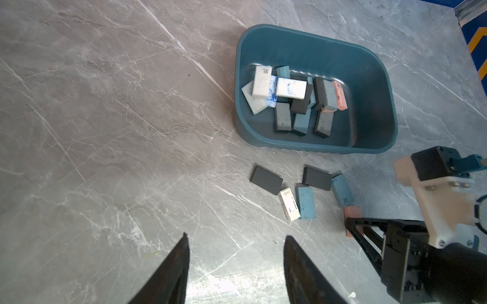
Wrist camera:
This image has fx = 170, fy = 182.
Prompt: Would a person facing the camera see the dark grey eraser at (264, 178) to the right of the pink eraser at (338, 89)?
Response: yes

Prompt: Sideways bump of the white eraser at (291, 88) with the gripper: leading edge is right or left, camera view?
Response: right

Prompt: Tap the dark grey eraser at (264, 178) on its right side, camera view. Does the dark grey eraser at (264, 178) end up closer or farther, relative to the pink eraser at (338, 89)?
Response: farther

Prompt: If the dark teal storage box at (364, 128) were pushed directly away from the centre of the photo, which way would it move in the image, left or right?
Response: right

